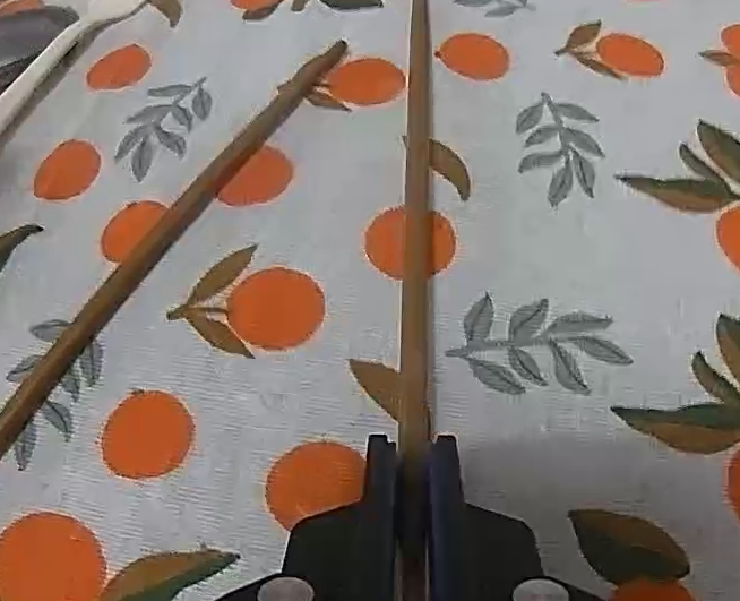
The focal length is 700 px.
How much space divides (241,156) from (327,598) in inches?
5.04

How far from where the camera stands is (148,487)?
0.447 ft

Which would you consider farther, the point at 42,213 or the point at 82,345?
the point at 42,213

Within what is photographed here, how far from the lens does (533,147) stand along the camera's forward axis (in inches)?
7.02

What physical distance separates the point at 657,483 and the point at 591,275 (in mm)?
51

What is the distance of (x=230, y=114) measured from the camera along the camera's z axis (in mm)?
188

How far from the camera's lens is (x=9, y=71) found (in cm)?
20.3

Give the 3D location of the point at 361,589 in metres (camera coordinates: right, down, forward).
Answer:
(-0.001, 0.035, 0.080)

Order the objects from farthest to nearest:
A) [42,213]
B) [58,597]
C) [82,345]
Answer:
[42,213] > [82,345] > [58,597]

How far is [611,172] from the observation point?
0.17 m

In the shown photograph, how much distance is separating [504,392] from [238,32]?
0.461 ft

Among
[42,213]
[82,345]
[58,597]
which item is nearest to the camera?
[58,597]

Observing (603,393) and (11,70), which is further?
(11,70)

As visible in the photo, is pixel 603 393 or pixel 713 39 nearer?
pixel 603 393

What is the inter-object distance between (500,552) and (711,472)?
0.07m

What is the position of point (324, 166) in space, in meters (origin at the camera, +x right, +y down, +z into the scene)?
(-0.012, -0.034, 0.177)

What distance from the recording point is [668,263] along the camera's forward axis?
159 mm

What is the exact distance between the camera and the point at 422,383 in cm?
14.3

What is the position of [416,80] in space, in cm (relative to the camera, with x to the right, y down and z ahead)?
(1.3, -6.2, 19.1)

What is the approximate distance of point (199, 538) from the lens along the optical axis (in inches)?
5.14

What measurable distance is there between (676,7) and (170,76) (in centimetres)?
17.1

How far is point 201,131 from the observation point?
0.606ft

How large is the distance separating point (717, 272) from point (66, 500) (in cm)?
16.0
